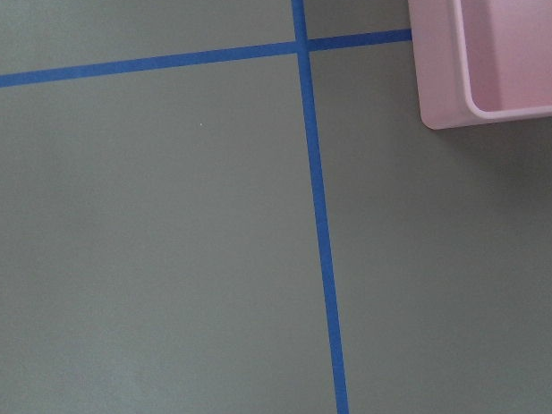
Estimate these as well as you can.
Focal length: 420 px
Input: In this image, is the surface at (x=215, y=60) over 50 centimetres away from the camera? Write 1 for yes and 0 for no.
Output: 0
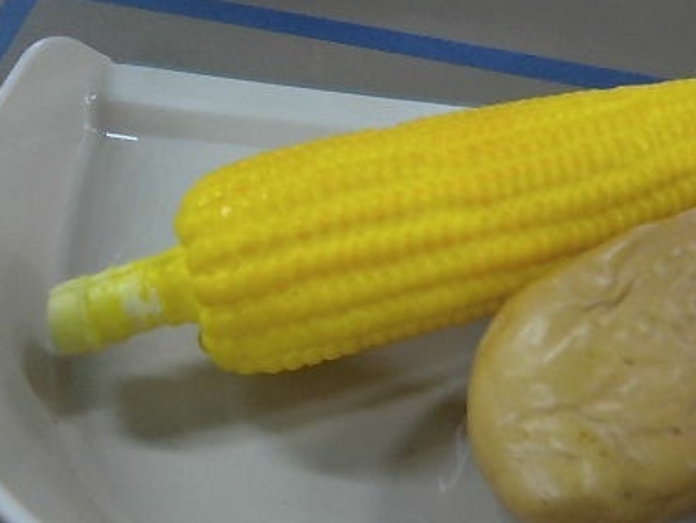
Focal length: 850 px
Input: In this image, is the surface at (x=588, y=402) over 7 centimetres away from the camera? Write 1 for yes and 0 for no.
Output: 1
